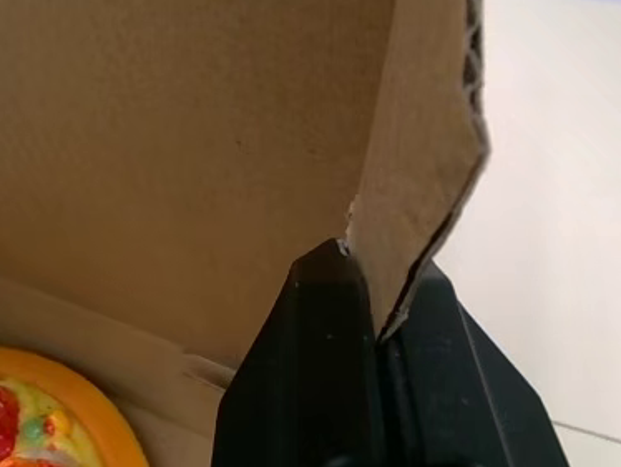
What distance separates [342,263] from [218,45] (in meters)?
0.04

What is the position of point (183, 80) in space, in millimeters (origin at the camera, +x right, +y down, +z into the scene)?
(-22, -27, 114)

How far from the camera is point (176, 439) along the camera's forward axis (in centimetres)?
25.9

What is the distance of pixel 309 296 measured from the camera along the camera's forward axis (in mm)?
74

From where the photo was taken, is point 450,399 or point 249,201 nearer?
point 450,399

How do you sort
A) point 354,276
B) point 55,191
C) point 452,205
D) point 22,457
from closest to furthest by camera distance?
point 452,205 < point 354,276 < point 55,191 < point 22,457

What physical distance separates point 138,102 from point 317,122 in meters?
0.04

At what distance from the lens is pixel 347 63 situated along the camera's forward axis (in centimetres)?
9.5

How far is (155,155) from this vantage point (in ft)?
0.45

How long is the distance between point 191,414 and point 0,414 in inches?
2.69

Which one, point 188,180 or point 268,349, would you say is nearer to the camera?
point 268,349

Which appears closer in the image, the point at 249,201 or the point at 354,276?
the point at 354,276

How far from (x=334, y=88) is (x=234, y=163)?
3.3 centimetres

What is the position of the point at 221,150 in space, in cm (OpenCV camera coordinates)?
(-1.7, -1.6, 12.5)

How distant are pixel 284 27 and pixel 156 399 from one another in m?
0.20

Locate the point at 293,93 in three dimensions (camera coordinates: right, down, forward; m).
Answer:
(-0.003, -0.023, 0.104)

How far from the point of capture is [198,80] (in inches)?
4.41

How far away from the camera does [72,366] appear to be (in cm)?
26.5

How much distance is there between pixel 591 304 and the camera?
0.32 metres

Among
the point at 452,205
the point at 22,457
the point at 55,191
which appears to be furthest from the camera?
the point at 22,457

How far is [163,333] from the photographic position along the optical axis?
237mm

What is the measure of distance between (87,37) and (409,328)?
0.08 m

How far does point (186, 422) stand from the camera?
10.18 inches
